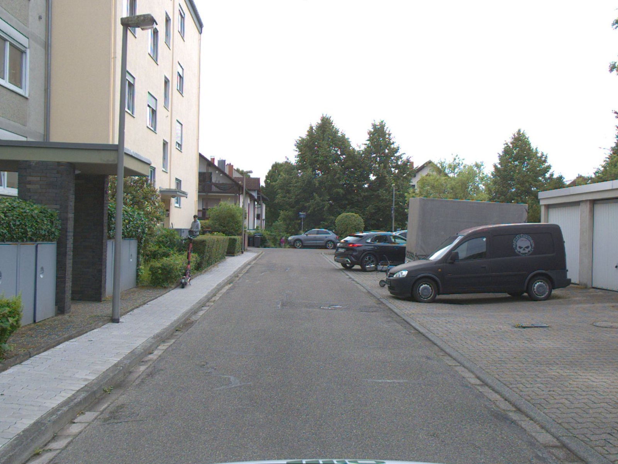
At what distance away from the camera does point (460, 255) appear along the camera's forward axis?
14398 millimetres

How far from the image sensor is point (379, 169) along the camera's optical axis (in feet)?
181

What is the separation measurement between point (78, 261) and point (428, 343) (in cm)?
665

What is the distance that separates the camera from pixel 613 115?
24522 mm

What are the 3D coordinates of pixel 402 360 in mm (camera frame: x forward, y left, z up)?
(7334, -1094, -1438)

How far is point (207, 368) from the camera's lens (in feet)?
23.0

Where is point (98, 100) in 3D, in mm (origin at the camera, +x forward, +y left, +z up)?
(19487, 6602, 3931)

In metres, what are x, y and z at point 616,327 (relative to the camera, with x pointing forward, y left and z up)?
(9.83, -4.82, -1.42)

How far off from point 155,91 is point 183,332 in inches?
726

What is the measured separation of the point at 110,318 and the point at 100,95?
38.9 ft

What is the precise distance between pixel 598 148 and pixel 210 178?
48.3 m

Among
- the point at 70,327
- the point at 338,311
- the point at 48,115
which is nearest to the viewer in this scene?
the point at 70,327

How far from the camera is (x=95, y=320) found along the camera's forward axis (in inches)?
368

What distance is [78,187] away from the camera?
37.9 ft

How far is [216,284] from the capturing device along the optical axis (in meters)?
16.5

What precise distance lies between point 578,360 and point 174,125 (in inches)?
1000

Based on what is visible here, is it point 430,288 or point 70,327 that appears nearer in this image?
point 70,327

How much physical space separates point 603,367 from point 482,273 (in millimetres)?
7345

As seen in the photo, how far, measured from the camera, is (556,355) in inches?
307

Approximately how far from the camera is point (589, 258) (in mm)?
16862

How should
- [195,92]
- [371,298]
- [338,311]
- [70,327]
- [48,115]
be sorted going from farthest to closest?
1. [195,92]
2. [48,115]
3. [371,298]
4. [338,311]
5. [70,327]

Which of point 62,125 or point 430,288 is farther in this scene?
point 62,125

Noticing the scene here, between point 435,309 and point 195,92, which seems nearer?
point 435,309
